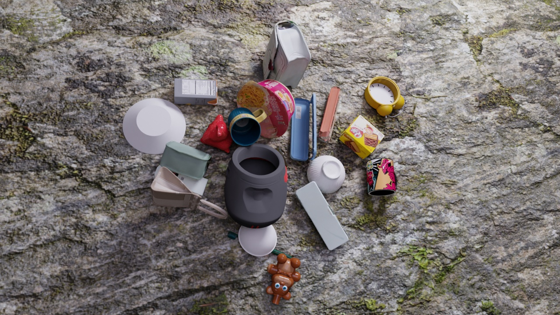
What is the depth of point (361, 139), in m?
1.23
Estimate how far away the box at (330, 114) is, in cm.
128.4
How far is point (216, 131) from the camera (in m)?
1.09
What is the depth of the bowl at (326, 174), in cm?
120.0
